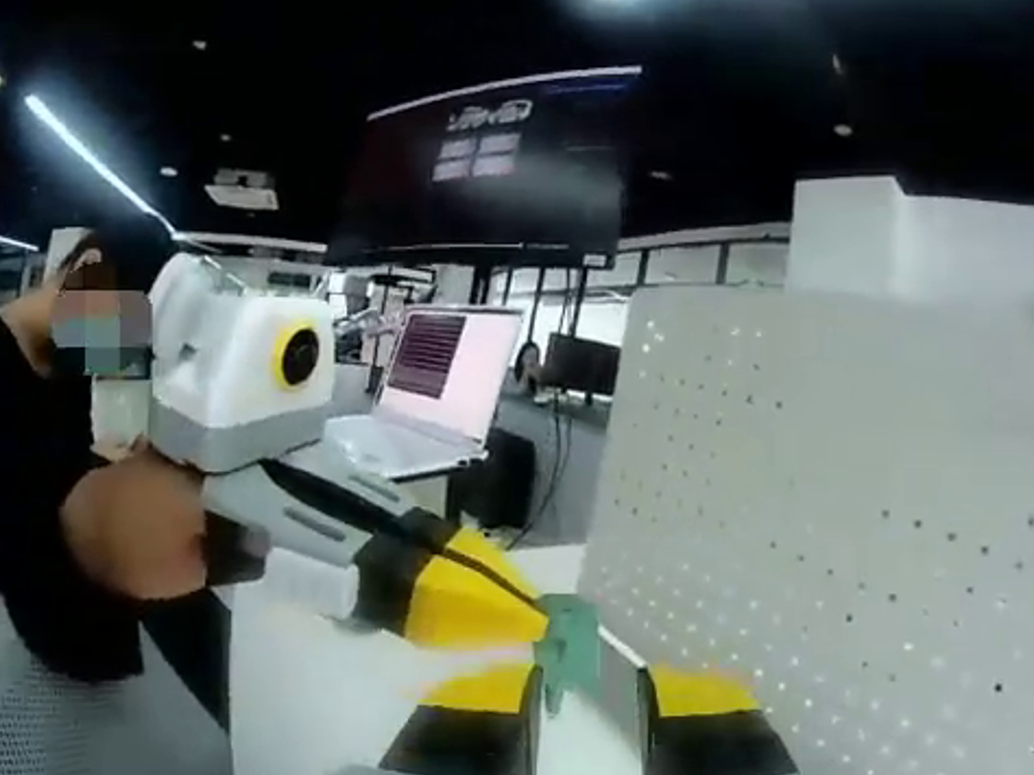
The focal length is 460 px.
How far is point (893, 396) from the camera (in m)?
0.25
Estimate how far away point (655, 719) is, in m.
0.08
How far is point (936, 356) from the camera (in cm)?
22.1
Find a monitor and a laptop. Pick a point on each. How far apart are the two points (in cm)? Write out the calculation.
Monitor: at (450, 359), depth ~ 78.7 cm
Laptop: at (426, 426), depth ~ 78.9 cm
Difference across the image ~ 12.7 cm
Depth difference = 78.9 - 78.7 = 0.2 cm
Distance = sqrt(difference across the image**2 + depth difference**2) = sqrt(12.7**2 + 0.2**2) = 12.7 cm
